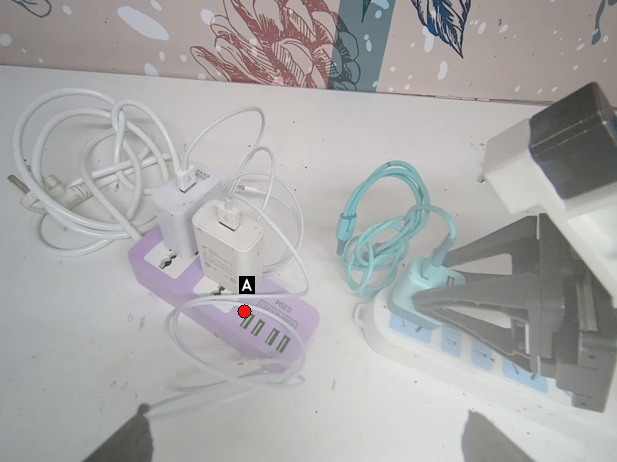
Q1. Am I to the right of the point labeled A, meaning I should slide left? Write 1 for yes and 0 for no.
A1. 1

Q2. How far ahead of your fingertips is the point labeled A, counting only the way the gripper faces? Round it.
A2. 13cm

